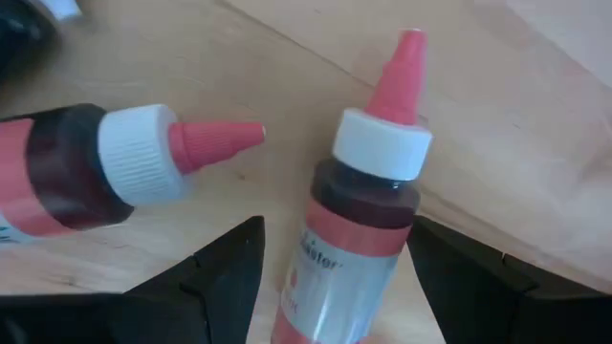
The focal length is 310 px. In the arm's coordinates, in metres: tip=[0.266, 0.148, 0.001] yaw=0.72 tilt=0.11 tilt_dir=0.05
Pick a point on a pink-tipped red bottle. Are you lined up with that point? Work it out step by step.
Pink-tipped red bottle: at (364, 202)
Where the gripper would land: (336, 225)
Error right in the picture ≈ 0.004 m
Error up in the picture ≈ 0.019 m
Picture right, in the arm's axes = (cos(yaw), sin(yaw)) = (cos(0.72), sin(0.72)) = (0.752, 0.659)
Picture up, in the arm's axes = (-sin(yaw), cos(yaw)) = (-0.659, 0.752)
Move = error right · picture right + error up · picture up = 0.004 · (0.752, 0.659) + 0.019 · (-0.659, 0.752) = (-0.010, 0.017) m
Goal = tip + move = (0.266, 0.148) + (-0.010, 0.017) = (0.256, 0.165) m
Length of the move = √((-0.010)² + 0.017²) = 0.01972 m
Lined up (within 0.02 m)? 0.01972 < 0.02, so yes
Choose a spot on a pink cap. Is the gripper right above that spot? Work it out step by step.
Pink cap: at (392, 105)
Where the gripper would land: (336, 225)
Error right in the picture ≈ 0.013 m
Error up in the picture ≈ 0.043 m
Picture right, in the arm's axes = (cos(yaw), sin(yaw)) = (cos(0.72), sin(0.72)) = (0.752, 0.659)
Picture up, in the arm's axes = (-sin(yaw), cos(yaw)) = (-0.659, 0.752)
Move = error right · picture right + error up · picture up = 0.013 · (0.752, 0.659) + 0.043 · (-0.659, 0.752) = (-0.019, 0.041) m
Goal = tip + move = (0.266, 0.148) + (-0.019, 0.041) = (0.247, 0.189) m
Length of the move = √((-0.019)² + 0.041²) = 0.045 m
Lined up (within 0.02 m)? 0.045 ≥ 0.02, so no
